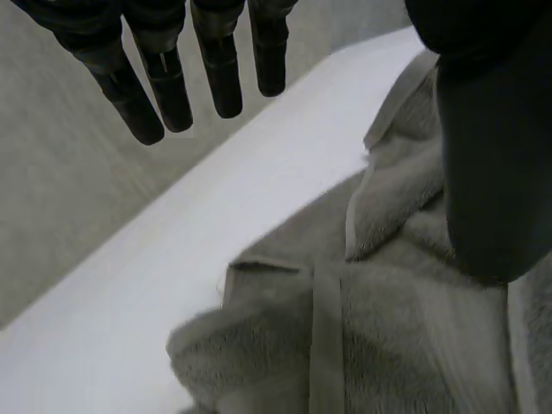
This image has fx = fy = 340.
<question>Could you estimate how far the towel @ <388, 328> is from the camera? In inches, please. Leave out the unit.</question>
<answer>7.5</answer>
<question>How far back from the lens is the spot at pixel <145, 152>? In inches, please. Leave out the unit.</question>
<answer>26.3</answer>
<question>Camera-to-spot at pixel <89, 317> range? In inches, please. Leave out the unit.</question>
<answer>17.4</answer>
